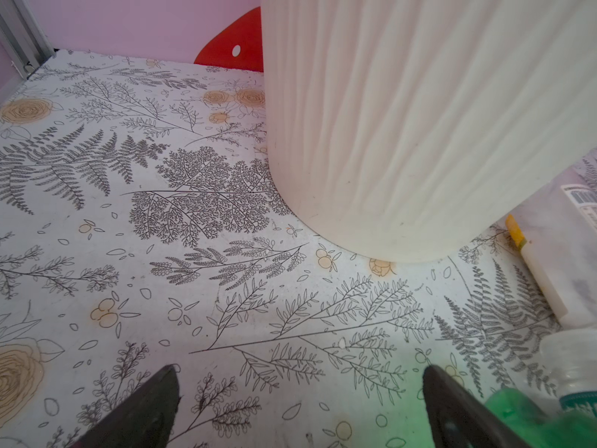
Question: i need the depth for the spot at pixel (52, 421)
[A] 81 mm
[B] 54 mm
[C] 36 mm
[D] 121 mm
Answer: D

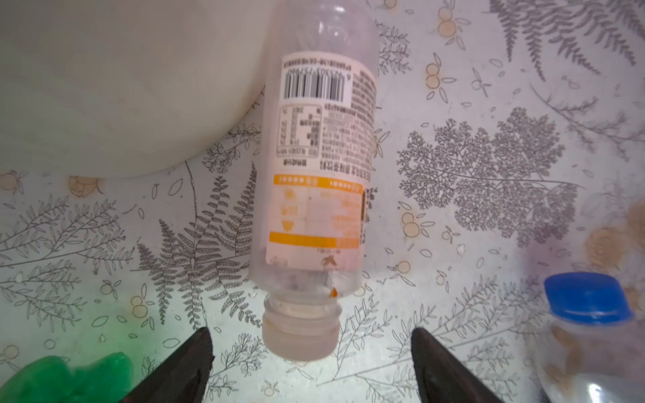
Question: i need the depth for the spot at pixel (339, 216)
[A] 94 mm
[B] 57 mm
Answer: A

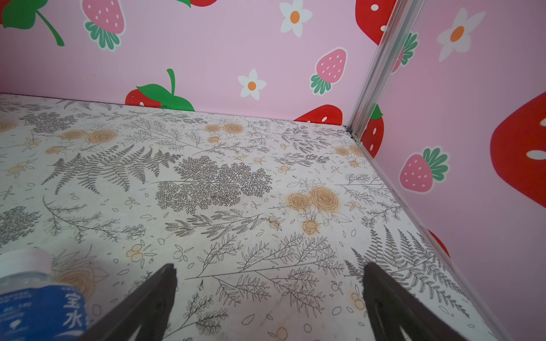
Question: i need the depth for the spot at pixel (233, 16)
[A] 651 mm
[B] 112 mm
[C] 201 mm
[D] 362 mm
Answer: D

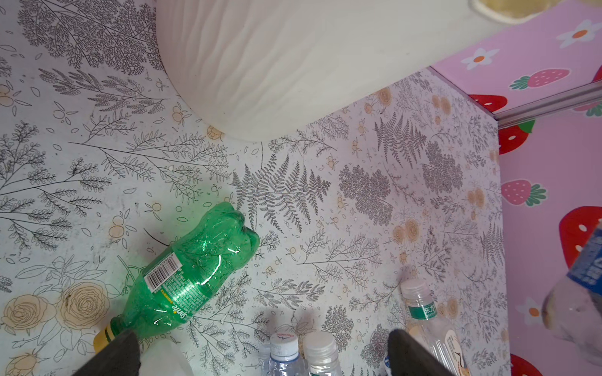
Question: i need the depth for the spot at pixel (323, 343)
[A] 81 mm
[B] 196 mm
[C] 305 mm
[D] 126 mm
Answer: C

